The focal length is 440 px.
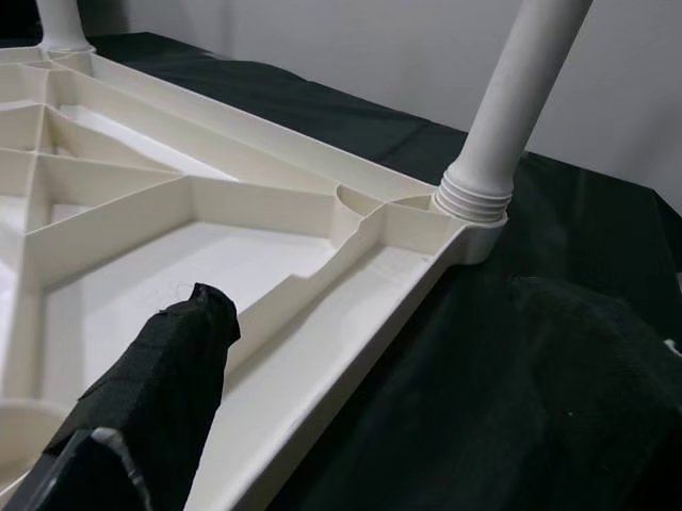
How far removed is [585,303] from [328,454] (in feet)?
0.407

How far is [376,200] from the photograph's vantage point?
11.45 inches

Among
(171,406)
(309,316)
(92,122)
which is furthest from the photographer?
(92,122)

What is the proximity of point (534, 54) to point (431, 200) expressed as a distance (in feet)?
0.355

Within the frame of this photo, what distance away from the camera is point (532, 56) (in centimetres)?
25.3

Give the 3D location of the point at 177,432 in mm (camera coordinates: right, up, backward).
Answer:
(-27, -28, -70)

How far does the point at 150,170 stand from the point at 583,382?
277 millimetres

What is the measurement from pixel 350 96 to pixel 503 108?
384 mm

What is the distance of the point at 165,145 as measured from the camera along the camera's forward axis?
38.1 centimetres

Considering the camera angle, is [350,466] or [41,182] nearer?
[350,466]

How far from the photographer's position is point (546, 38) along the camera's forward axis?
9.73 inches

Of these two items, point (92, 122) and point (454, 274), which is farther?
point (92, 122)

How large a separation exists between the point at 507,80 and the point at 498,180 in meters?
0.063

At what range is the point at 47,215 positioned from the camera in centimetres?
26.3

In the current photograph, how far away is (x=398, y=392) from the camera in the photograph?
19.8cm

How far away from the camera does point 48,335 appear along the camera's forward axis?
19.9 centimetres

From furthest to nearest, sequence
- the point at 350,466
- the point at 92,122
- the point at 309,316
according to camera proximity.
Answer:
the point at 92,122, the point at 309,316, the point at 350,466

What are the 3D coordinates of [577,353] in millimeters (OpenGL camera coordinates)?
(42, -17, -78)

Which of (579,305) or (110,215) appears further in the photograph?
(110,215)

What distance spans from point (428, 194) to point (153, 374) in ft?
0.891

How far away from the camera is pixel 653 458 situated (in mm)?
61

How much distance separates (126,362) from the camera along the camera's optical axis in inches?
2.62

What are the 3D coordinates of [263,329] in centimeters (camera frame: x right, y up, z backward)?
(-3.9, -3.4, -20.7)
